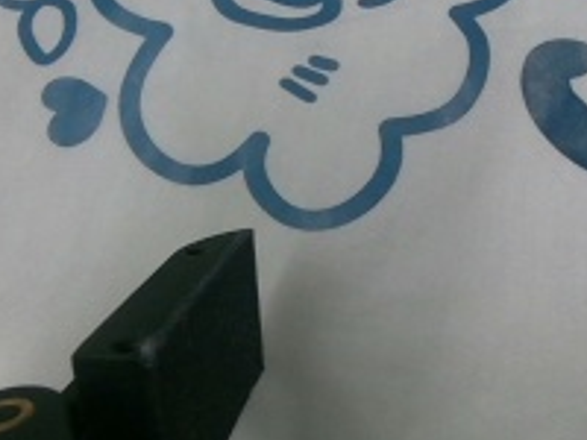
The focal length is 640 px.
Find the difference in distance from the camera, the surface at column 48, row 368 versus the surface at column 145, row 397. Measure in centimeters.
~8.3cm
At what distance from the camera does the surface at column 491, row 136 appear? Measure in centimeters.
~14.1cm
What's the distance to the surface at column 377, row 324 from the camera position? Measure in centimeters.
~13.2cm
